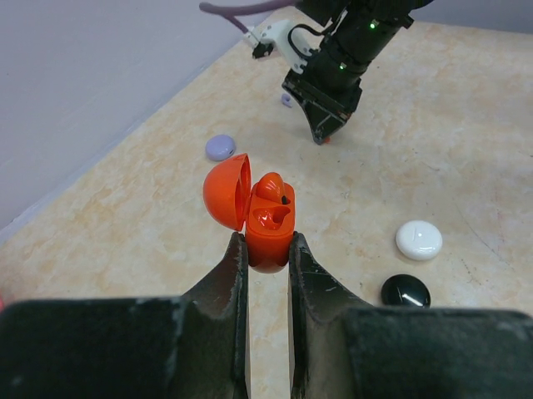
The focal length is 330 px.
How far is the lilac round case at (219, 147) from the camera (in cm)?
55.8
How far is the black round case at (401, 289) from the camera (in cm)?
32.3
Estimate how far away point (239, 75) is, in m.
0.675
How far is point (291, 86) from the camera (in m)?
0.409
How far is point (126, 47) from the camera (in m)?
0.576
